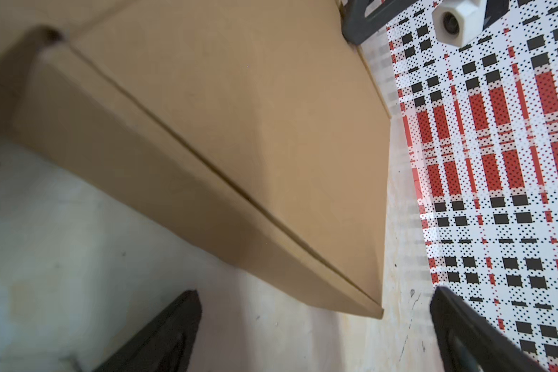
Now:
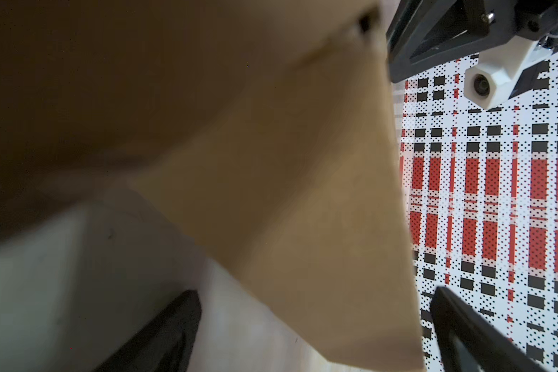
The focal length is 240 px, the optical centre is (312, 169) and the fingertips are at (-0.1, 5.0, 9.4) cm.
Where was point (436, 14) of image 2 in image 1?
out of view
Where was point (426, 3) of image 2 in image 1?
out of view
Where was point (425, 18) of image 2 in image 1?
out of view
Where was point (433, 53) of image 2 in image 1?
[390, 1]
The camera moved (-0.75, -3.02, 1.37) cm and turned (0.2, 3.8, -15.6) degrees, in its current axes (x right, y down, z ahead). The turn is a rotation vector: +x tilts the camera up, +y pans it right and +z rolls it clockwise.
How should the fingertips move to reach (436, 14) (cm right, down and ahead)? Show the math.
Same point in image 1: out of view, so can't triangulate
Depth ~ 14.0 cm
Right of the camera ~ 7.2 cm
Down from the camera ~ -8.5 cm
From the fingertips = (right, down, depth) - fingertips = (7.2, -8.5, 14.0) - (-0.1, 5.0, 9.4) = (7.3, -13.5, 4.6) cm
Would closing now pinch that exact spot? no
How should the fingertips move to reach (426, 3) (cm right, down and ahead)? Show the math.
Same point in image 1: out of view, so can't triangulate
Depth ~ 13.9 cm
Right of the camera ~ 6.6 cm
Down from the camera ~ -9.0 cm
From the fingertips = (right, down, depth) - fingertips = (6.6, -9.0, 13.9) - (-0.1, 5.0, 9.4) = (6.7, -14.0, 4.5) cm
Would closing now pinch that exact spot? no
